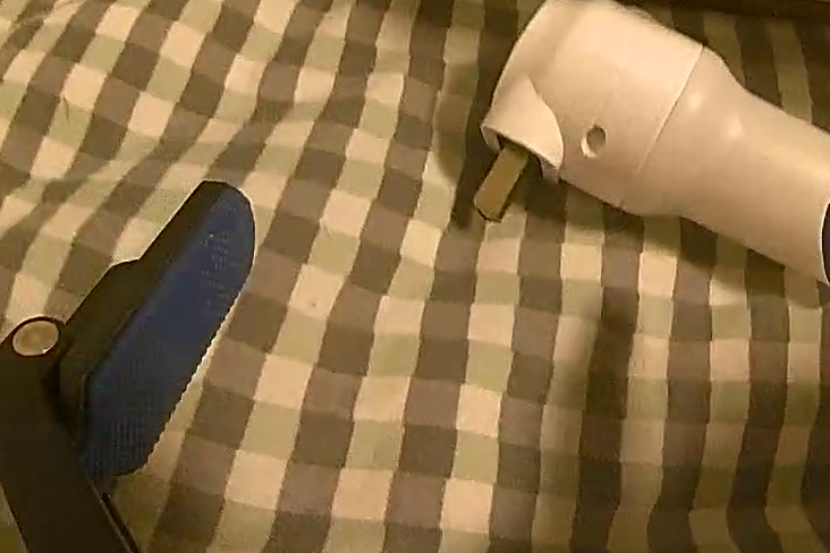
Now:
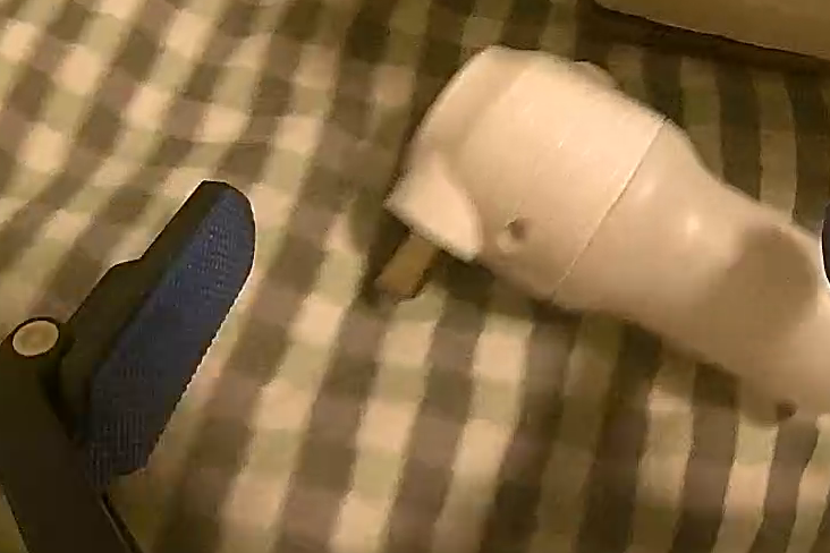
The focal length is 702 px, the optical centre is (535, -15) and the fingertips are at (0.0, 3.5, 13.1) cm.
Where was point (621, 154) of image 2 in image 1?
[671, 73]
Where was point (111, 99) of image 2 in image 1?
[210, 69]
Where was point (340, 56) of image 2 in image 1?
[415, 22]
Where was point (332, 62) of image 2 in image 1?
[409, 28]
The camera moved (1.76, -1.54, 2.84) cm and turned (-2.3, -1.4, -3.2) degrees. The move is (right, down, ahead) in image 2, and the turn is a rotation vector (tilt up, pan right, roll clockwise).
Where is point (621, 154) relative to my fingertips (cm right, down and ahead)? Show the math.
Match in image 1: (671, 73)
Lens distortion: small
With the camera's turn undone = (671, 73) rotated by (2.3, 1.4, 3.2) degrees = (684, 53)
Shift in y = 53 - 154 = -101 px
Pixels from centre = 53 - (-15) = 68 px
Depth = (focal length * move down - pixels from centre * move ahead) / shift = (702 * (-1.54) - 68 * 2.84) / (-101) = (-1081.08 - 193.12) / (-101) = -1274.2 / (-101) = 12.6 cm
Right of the camera = (x - centre x) * depth / focal length = (621 - 535) * 12.6 / 702 = 1.5 cm
Down from the camera = (y - centre y) * depth / focal length = (154 - (-15)) * 12.6 / 702 = 3.0 cm
Offset = (right, down, depth) - fingertips = (1.5, 3.0, 12.6) - (0.0, 3.5, 13.1) = (1.5, -0.5, -0.5) cm
Would closing now pinch that exact spot? yes
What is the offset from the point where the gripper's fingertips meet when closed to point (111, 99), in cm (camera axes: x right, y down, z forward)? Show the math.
Match in image 1: (210, 69)
Lens distortion: too large to triangulate
Depth by eye: about 13.6 cm
Right of the camera: about -9.6 cm
Down from the camera: about 2.6 cm
Offset = (right, down, depth) - fingertips = (-9.6, 2.6, 13.6) - (0.0, 3.5, 13.1) = (-9.6, -0.9, 0.5) cm
Would closing now pinch that exact spot? no
